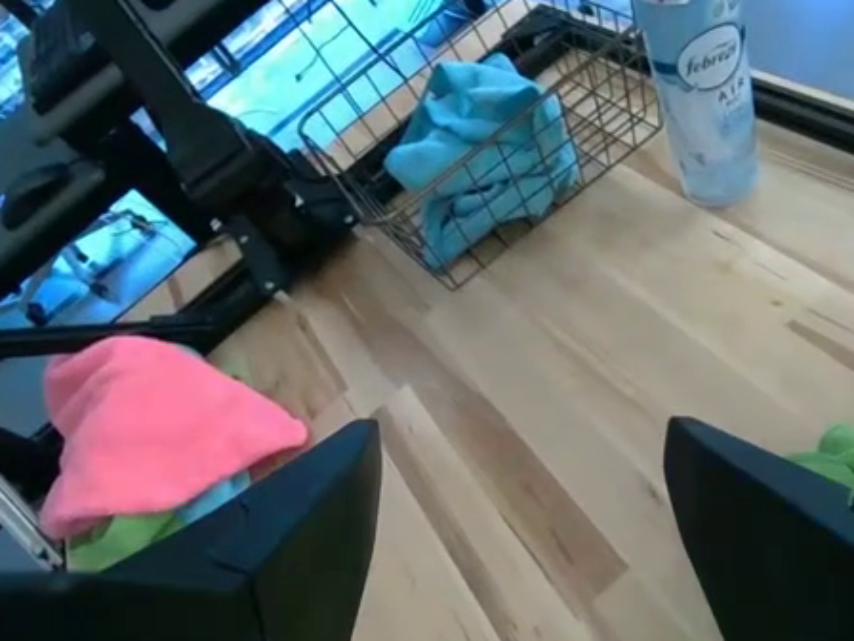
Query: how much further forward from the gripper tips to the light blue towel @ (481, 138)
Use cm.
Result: 42.9 centimetres
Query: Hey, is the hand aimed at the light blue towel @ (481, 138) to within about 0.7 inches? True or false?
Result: false
